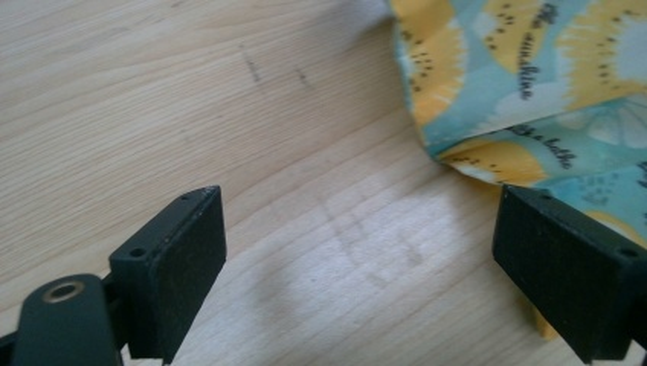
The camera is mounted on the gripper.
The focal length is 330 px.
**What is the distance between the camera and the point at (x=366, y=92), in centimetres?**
roughly 15.8 centimeters

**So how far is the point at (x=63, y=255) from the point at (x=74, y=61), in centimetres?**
roughly 11.4 centimeters

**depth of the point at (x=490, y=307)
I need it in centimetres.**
roughly 11.5 centimeters

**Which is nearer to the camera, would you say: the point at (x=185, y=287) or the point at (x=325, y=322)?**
the point at (x=185, y=287)

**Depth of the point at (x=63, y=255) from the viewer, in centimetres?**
roughly 13.8 centimeters

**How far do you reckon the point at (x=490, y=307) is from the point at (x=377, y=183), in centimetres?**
roughly 6.1 centimeters

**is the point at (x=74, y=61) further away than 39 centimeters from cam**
no

